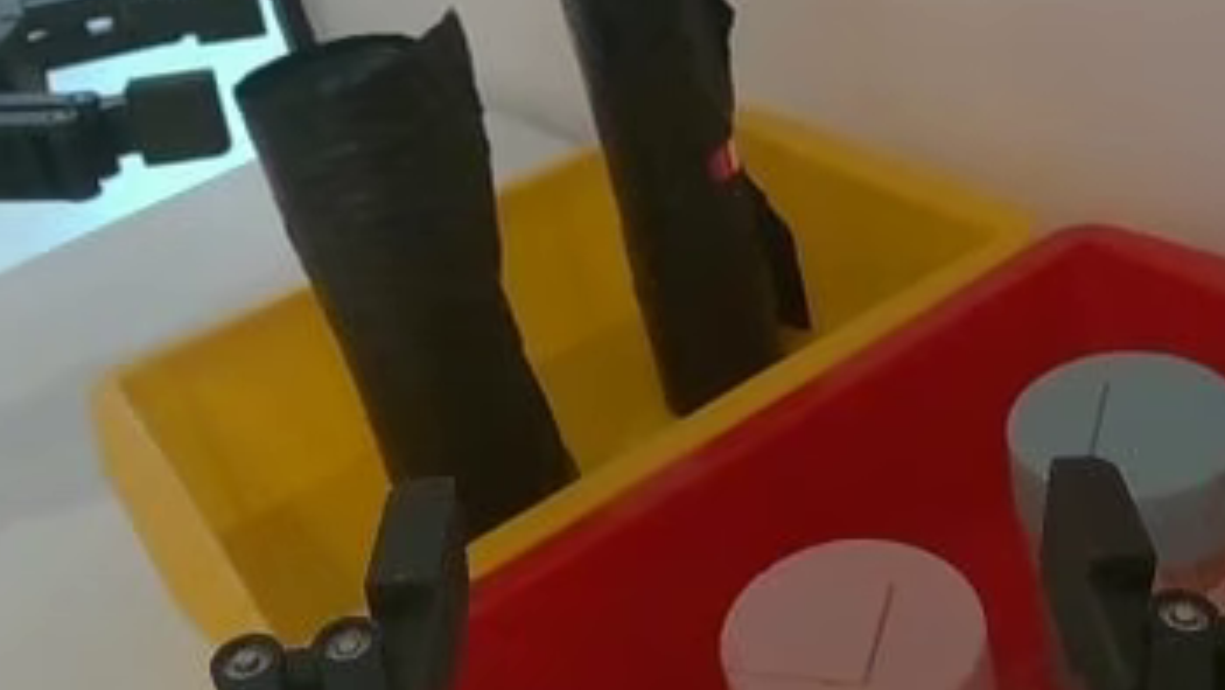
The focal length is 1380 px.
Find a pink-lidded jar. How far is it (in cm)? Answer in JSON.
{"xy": [859, 646], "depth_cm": 24.9}
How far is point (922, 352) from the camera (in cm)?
35.3
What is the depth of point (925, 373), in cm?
35.5
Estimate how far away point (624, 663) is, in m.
0.325
